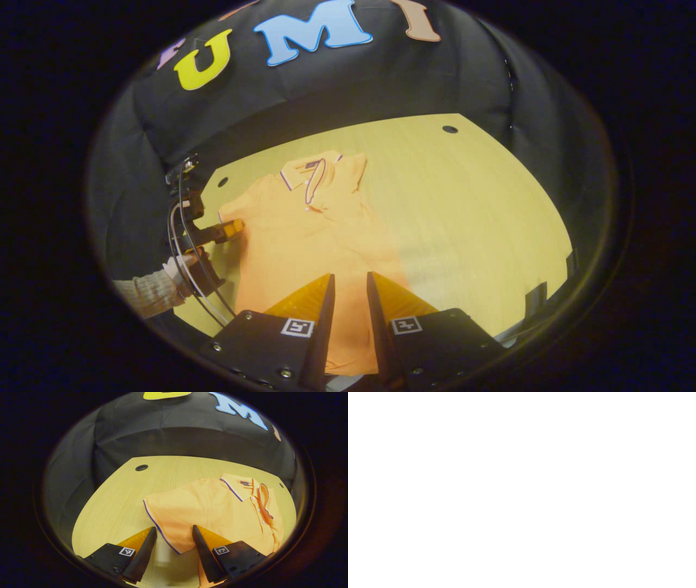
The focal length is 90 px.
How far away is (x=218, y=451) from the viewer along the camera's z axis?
374 millimetres

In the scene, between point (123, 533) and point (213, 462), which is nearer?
point (123, 533)

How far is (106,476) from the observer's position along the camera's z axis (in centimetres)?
65.6

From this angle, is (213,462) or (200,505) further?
(213,462)

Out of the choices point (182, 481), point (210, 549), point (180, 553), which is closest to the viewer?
point (210, 549)

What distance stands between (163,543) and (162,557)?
3.2cm

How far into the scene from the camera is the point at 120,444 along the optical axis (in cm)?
44.7

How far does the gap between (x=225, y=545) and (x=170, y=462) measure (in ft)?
1.330

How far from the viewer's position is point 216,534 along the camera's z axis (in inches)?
4.07

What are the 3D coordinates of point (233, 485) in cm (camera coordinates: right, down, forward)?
(19.4, -2.6, 23.8)

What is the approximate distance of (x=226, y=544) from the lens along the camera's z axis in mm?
73

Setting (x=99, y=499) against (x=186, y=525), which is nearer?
(x=186, y=525)

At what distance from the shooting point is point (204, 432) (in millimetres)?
319

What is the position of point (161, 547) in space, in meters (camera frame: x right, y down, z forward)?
(-0.023, 0.110, 0.123)

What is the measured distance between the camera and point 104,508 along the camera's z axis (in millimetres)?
187

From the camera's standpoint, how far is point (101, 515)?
167 mm

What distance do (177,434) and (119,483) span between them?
1.289 ft

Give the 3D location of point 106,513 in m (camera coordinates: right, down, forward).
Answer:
(-0.185, 0.063, 0.175)

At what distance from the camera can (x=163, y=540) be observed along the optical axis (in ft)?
0.440

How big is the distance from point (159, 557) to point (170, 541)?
0.041 meters

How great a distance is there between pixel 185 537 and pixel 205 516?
0.216ft

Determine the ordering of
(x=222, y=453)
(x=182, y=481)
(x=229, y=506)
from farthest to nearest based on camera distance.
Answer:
1. (x=222, y=453)
2. (x=182, y=481)
3. (x=229, y=506)

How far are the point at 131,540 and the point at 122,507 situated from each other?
5.29 inches
